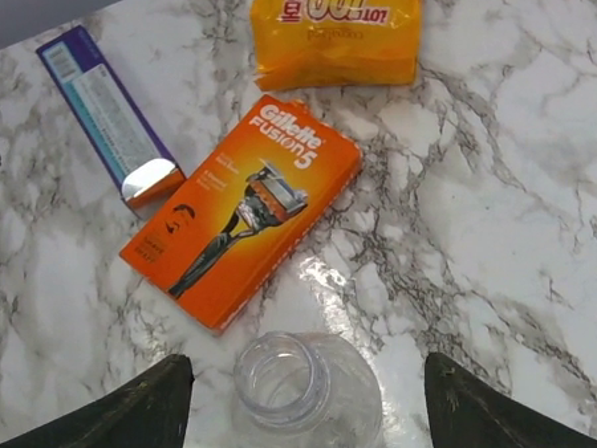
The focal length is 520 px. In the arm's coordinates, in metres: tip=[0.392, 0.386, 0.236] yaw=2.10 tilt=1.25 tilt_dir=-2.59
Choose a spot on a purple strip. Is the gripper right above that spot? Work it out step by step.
Purple strip: pixel (112, 117)
Where the gripper would land: (310, 375)
Gap right in the picture ~ -0.179 m
Gap up in the picture ~ 0.252 m
Picture right, in the arm's axes = (cos(yaw), sin(yaw)) = (cos(2.10), sin(2.10)) = (-0.505, 0.863)
Picture up, in the arm's axes = (-sin(yaw), cos(yaw)) = (-0.863, -0.505)
Move = gap right * picture right + gap up * picture up = -0.179 * (-0.505, 0.863) + 0.252 * (-0.863, -0.505) = (-0.127, -0.282) m
New position = tip + move = (0.392, 0.386) + (-0.127, -0.282) = (0.265, 0.104) m
Length of the move = sqrt((-0.127)**2 + (-0.282)**2) = 0.309 m
Lined up (within 0.02 m)? 0.309 >= 0.02, so no
